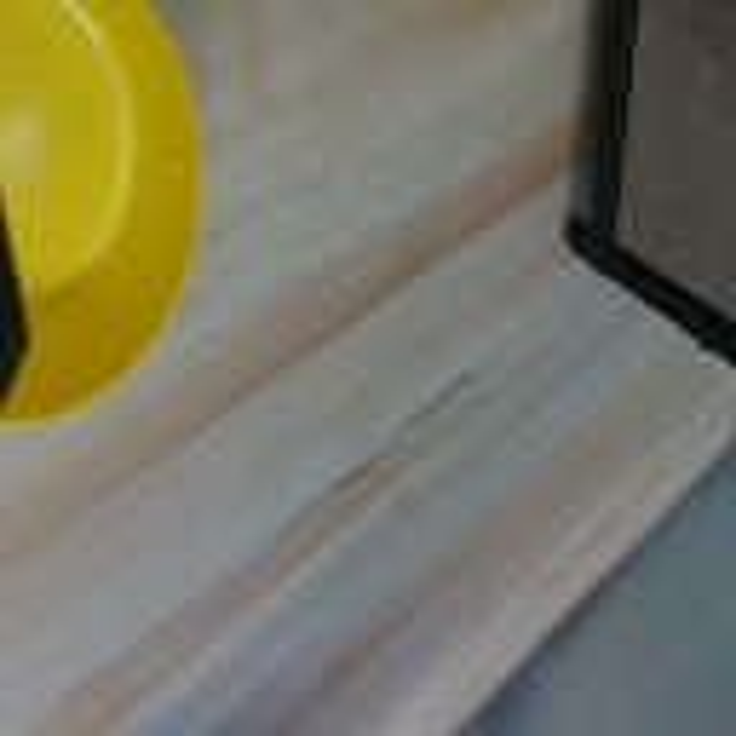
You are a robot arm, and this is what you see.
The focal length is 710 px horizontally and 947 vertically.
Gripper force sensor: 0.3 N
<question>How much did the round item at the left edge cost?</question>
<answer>The photo can't show what it cost, so I can't tell.</answer>
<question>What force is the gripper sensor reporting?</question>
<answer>The gripper force sensor reports 0.3 N.</answer>
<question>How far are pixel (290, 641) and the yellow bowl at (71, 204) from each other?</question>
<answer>~26.4cm</answer>
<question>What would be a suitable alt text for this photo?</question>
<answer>A yellow dish and part of a black-edged object with a brownish-grey panel on a light wooden surface.</answer>
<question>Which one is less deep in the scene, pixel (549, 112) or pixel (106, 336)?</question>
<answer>pixel (106, 336)</answer>
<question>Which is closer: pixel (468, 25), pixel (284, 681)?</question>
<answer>pixel (468, 25)</answer>
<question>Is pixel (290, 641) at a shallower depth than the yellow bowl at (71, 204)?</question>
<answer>nope</answer>
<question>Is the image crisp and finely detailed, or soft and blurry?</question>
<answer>It is soft and somewhat blurry, with little fine detail.</answer>
